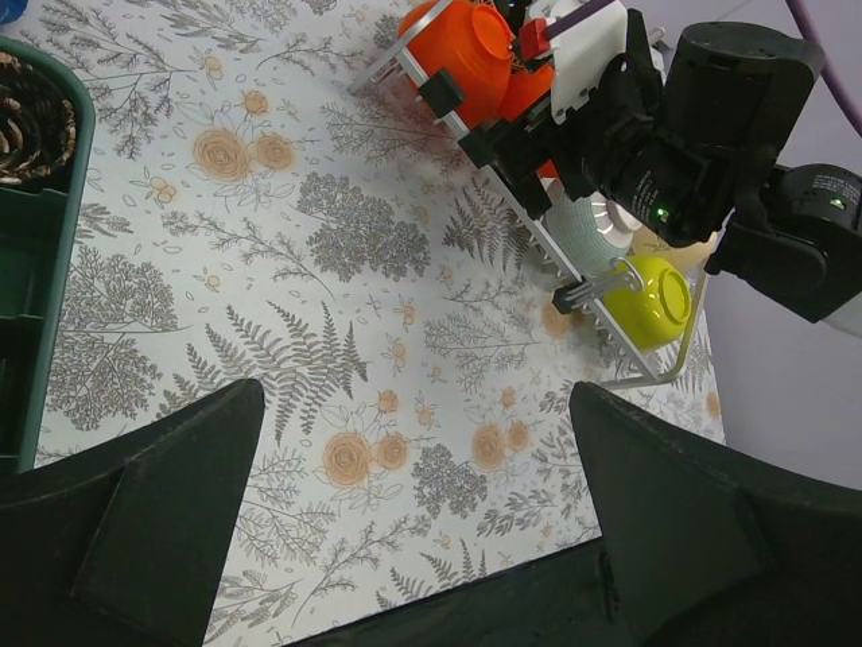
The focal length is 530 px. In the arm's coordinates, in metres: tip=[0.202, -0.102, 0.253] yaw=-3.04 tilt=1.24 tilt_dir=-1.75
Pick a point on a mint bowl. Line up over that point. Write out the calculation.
Mint bowl: at (593, 232)
Going straight down, the gripper lands at: (180, 433)
Gap right in the image: about 0.317 m
Gap up in the image: about 0.194 m
Image right, in the arm's axes = (cos(yaw), sin(yaw)) = (cos(-3.04), sin(-3.04)) = (-0.995, -0.101)
Image up, in the arm's axes = (-sin(yaw), cos(yaw)) = (0.101, -0.995)
Move = gap right * image right + gap up * image up = 0.317 * (-0.995, -0.101) + 0.194 * (0.101, -0.995) = (-0.296, -0.225) m
Goal = tip + move = (0.202, -0.102) + (-0.296, -0.225) = (-0.094, -0.327) m
Length of the move = sqrt((-0.296)^2 + (-0.225)^2) = 0.372 m
Lined up already (within 0.02 m)? 0.372 >= 0.02, so no
